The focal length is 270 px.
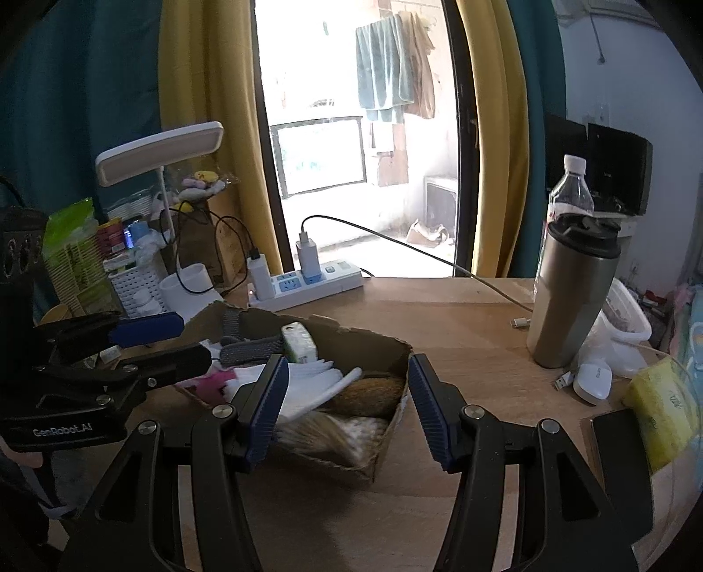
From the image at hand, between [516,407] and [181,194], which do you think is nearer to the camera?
[516,407]

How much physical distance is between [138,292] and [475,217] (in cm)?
124.9

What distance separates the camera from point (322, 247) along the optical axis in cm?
224.0

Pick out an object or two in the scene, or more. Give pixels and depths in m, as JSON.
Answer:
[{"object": "torn brown cardboard box", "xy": [387, 352], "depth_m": 0.248}]

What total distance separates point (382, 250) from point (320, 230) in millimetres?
526

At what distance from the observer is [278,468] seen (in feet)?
0.665

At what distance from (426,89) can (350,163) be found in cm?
85.1

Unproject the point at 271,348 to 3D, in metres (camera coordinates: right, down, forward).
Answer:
(-0.079, 0.063, 0.271)

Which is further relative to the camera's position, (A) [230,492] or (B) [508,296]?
(B) [508,296]

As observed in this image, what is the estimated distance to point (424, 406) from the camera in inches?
3.63

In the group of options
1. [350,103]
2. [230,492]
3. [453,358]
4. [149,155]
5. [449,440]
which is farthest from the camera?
[350,103]

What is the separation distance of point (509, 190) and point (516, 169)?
8.2 cm

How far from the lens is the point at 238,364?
0.252 meters

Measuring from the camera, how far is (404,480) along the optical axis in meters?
0.184

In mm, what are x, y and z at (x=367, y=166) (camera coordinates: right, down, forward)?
(145, -903, 1885)

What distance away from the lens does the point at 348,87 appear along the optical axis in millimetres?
1431

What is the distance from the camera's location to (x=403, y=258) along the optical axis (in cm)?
201.4

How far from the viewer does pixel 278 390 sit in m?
0.103
